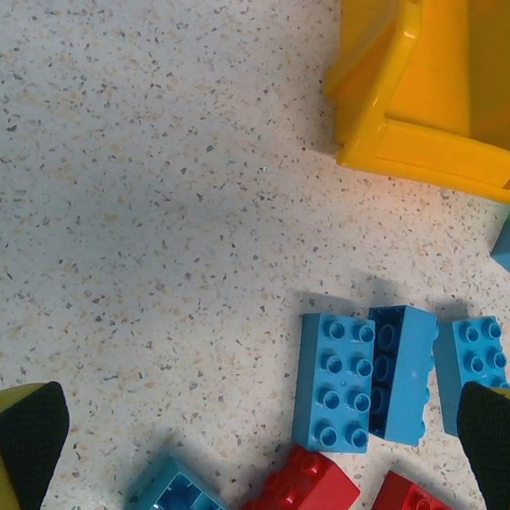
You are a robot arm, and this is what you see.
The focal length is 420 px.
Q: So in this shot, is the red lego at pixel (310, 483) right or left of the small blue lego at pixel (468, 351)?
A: Left
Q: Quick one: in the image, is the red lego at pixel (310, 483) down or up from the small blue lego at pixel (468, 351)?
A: Down
